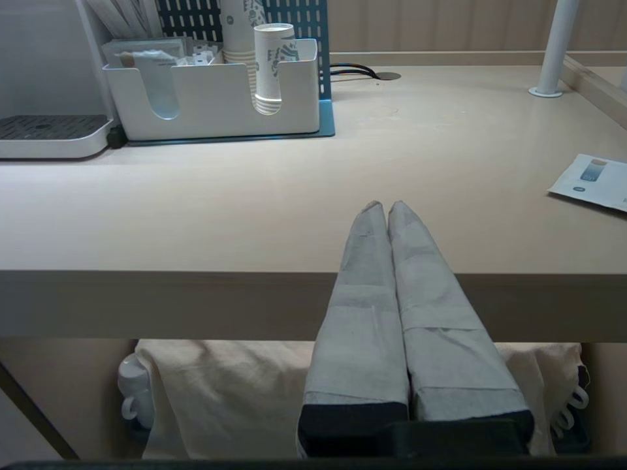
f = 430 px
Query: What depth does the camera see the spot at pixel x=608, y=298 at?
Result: 36.3 cm
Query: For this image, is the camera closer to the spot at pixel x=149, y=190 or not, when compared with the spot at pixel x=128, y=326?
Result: no
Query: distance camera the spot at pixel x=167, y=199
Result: 49.7 cm
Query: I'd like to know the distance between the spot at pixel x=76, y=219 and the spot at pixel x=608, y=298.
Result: 53.8 cm
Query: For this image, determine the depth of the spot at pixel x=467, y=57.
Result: 89.3 cm
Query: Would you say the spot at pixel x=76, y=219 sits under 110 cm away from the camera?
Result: yes
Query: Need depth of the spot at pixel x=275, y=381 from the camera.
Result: 68.8 cm
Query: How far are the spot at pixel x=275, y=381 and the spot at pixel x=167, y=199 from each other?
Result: 35.2 cm
